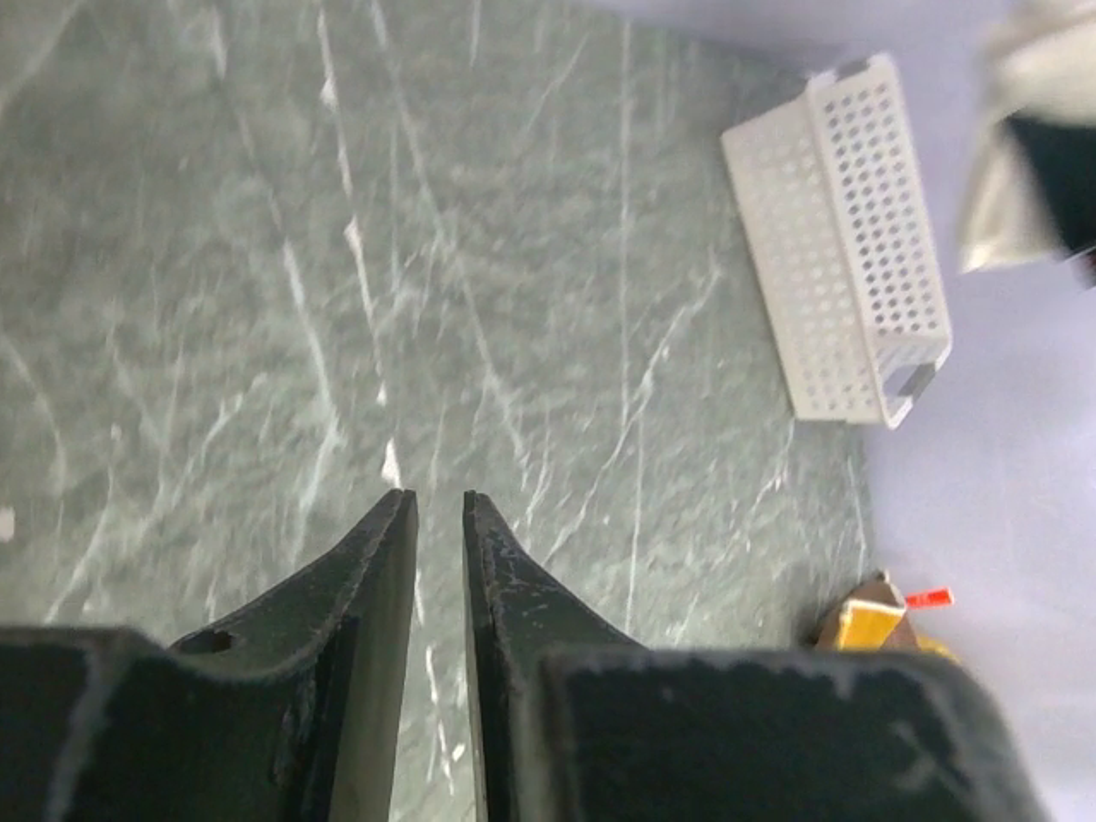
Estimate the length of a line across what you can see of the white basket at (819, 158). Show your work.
True size ≈ 27.6 cm
Edges: (805, 89), (885, 423)
Apparent size = √((885 - 805)² + (423 - 89)²) = 343 px
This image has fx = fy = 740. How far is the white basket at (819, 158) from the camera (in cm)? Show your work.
Depth = focal length · true size / apparent size = 740 · 27.6 / 343 = 59.5 cm
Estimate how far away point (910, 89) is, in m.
0.74
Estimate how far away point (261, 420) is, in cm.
34.3
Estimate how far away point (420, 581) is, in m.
0.40
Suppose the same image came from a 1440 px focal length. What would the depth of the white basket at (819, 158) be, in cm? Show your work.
Depth = focal length · true size / apparent size = 1440 · 27.6 / 343 = 115.9 cm
